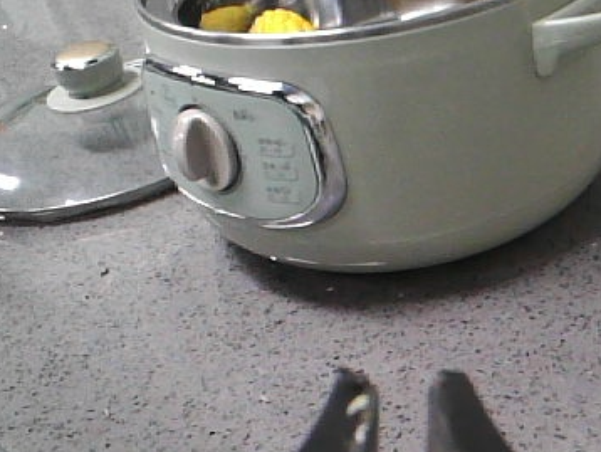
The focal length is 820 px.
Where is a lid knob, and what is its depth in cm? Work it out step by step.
Position in the image: (88, 66)
Edges: (57, 79), (122, 57)
Apparent span = sqrt((122 - 57)^2 + (79 - 57)^2) = 69 px
Actual span: about 4.5 cm
Distance from the camera = focal length * actual span / apparent span = 820 * 4.5 / 69 = 53.5 cm
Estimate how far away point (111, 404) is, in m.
0.366
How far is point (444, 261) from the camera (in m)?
0.391
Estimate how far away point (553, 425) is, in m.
0.318
